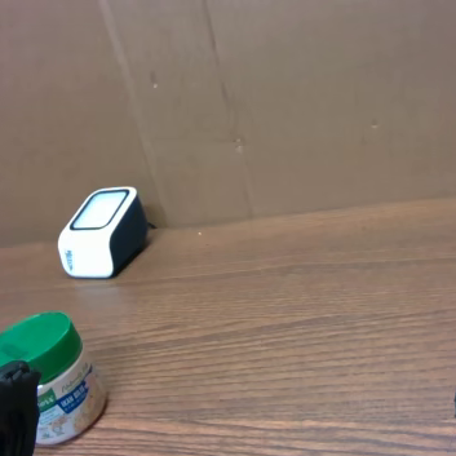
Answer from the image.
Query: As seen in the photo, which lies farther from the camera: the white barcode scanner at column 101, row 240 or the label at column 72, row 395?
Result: white barcode scanner
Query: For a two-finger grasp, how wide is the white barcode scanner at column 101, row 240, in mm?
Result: 116
